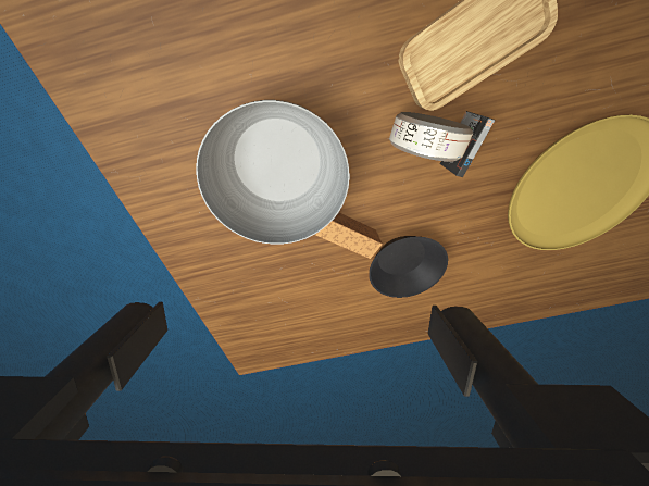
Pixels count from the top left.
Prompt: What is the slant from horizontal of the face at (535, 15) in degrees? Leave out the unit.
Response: 0

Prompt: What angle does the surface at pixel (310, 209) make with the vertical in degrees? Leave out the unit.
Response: 28

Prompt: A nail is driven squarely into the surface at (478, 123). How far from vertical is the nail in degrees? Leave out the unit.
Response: 89

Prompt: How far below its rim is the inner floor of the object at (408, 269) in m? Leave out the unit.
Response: 0.03

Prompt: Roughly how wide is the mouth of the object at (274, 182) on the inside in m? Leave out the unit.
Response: 0.17

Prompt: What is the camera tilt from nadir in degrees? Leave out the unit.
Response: 36

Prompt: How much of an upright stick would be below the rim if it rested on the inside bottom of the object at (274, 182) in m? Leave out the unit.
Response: 0.07

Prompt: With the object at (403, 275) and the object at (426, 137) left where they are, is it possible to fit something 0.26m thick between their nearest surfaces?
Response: No

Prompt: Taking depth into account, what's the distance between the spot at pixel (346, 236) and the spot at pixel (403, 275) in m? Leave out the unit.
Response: 0.17

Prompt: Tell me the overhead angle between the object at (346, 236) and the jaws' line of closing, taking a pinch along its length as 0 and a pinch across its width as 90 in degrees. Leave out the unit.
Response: 29

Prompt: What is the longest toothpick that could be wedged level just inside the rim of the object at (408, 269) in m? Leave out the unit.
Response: 0.12

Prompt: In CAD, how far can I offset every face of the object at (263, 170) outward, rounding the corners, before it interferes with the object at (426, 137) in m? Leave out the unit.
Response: 0.06

